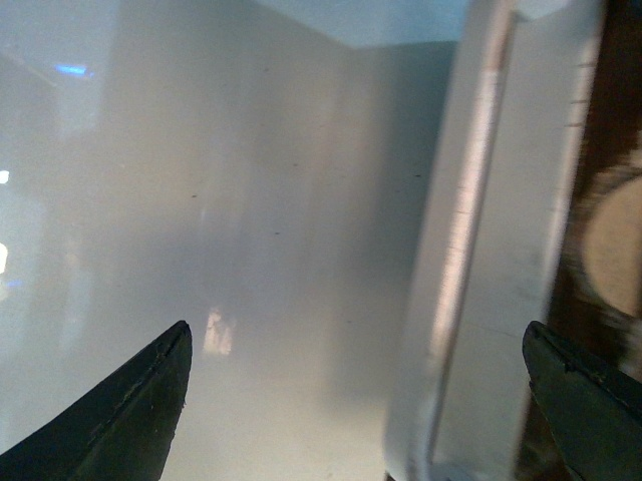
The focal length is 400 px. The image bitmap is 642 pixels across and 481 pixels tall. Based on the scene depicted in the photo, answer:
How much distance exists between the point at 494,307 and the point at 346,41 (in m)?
0.218

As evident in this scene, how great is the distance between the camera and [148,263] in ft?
0.721

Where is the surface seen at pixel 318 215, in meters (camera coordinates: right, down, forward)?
(-0.002, -0.020, 0.272)

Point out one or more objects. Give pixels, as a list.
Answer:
- handle (456, 252)

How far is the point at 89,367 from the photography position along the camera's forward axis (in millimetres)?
210

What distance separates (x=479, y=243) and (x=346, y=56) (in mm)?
194

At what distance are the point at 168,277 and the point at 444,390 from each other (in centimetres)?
16.2

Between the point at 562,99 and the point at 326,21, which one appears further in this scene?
the point at 326,21

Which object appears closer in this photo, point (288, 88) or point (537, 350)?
point (537, 350)

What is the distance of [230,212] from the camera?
0.241 m

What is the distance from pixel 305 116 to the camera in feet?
0.851

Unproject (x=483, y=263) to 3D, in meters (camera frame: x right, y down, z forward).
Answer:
(0.052, 0.006, 0.127)

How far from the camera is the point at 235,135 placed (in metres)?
0.237

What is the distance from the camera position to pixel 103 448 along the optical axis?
66 millimetres

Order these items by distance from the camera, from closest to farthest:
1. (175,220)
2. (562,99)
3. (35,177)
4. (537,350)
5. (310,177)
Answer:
(537,350), (562,99), (35,177), (175,220), (310,177)

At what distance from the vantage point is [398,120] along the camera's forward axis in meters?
0.299

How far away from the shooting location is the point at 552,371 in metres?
0.089

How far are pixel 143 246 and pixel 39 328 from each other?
0.063 metres
